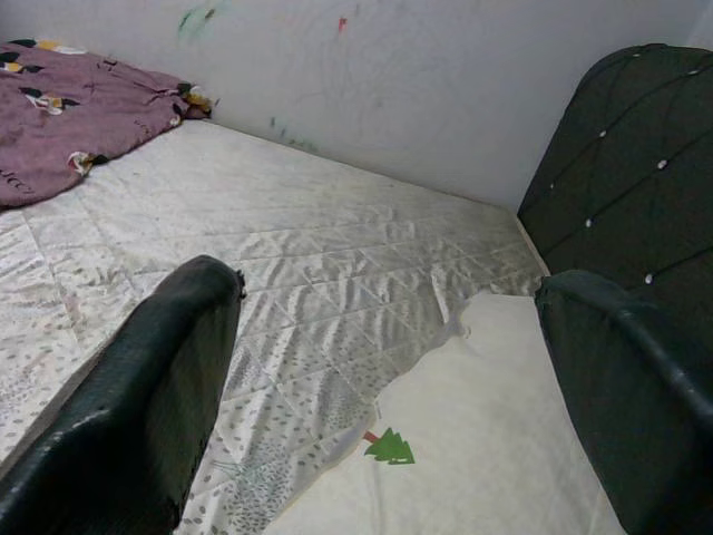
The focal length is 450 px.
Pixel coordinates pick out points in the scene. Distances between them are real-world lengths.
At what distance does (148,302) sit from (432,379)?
17.36 inches

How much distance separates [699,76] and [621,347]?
1.024 metres

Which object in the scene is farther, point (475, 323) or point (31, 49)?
point (31, 49)

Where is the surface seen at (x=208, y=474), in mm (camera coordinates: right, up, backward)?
(-148, -214, -466)

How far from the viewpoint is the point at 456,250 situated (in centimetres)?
108.2

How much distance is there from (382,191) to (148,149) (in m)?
0.609

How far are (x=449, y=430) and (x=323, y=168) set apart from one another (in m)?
1.005

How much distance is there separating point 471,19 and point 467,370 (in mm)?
1065

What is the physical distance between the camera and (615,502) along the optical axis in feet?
0.252

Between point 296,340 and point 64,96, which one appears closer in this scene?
point 296,340

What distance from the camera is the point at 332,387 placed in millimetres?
615

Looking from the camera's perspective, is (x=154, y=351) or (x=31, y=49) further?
(x=31, y=49)

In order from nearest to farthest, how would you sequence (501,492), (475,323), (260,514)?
(501,492)
(260,514)
(475,323)

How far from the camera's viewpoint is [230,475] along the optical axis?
0.471 metres

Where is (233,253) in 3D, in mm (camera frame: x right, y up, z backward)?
(-217, 21, -822)

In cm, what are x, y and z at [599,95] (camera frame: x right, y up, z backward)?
(59.7, 41.2, -109.3)

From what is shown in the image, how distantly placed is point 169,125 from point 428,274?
0.833 meters

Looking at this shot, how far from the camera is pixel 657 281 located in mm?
750

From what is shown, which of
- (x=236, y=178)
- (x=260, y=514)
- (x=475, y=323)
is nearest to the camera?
(x=260, y=514)

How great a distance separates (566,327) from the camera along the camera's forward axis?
0.091 m

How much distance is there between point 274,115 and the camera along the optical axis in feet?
4.540

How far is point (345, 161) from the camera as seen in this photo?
1416 mm

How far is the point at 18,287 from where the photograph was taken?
61.9cm
